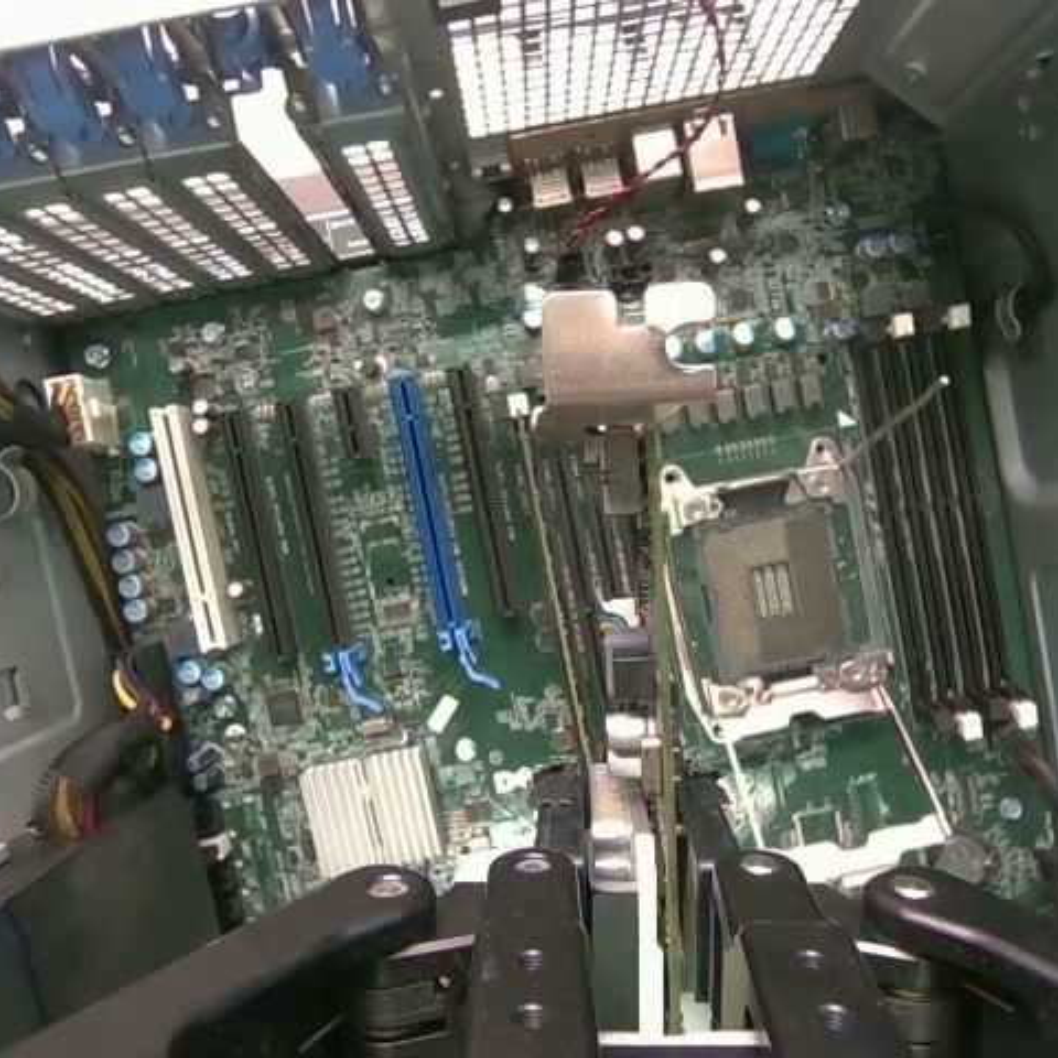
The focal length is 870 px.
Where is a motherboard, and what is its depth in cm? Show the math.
Position in the image: (404, 600)
Endpoints: (175, 658), (997, 495)
Span in the image = √((997 - 175)² + (658 - 495)²) = 838 px
Actual span ≈ 30.5 cm
Distance = focal length × actual span / span in the image = 870 × 30.5 / 838 = 31.7 cm
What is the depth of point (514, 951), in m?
0.086
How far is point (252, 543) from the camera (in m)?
0.306
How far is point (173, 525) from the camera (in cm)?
30.9
